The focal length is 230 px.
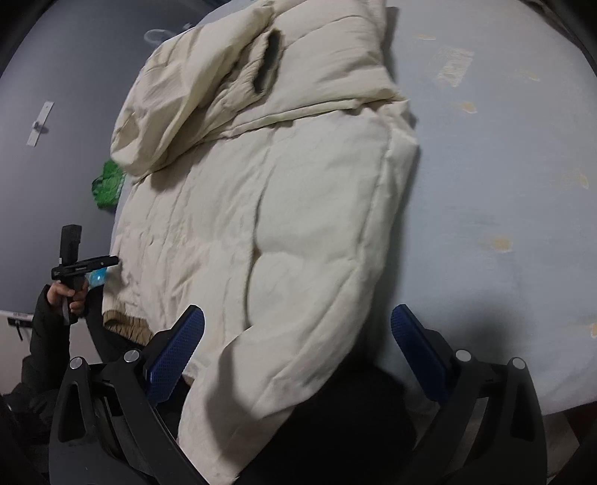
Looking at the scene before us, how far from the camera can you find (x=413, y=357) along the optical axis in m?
0.080

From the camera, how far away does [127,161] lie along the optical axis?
267 mm

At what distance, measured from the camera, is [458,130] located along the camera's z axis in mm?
130

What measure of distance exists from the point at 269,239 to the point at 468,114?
0.190 metres

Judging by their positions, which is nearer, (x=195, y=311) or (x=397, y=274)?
(x=195, y=311)

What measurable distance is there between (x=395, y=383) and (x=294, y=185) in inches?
6.19

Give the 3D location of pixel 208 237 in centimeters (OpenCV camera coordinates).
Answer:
(-8.8, -0.7, 21.2)

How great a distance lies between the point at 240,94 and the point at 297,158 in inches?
4.65

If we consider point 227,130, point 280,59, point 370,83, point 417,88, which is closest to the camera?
point 370,83

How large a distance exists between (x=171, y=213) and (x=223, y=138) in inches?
4.64

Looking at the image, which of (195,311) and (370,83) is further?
(370,83)

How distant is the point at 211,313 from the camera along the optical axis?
0.180 meters

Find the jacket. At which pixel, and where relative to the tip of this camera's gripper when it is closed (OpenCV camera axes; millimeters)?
[283, 209], offset (-12, -60, 25)

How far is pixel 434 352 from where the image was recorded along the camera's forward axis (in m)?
0.067

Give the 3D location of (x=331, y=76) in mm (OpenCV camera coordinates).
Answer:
(26, -135, 148)

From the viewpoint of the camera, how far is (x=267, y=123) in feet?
0.655

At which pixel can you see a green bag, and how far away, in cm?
(108, 184), 107.3 cm

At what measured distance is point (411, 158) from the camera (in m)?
0.141

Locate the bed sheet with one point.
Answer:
[503,187]

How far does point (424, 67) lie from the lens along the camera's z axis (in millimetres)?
149
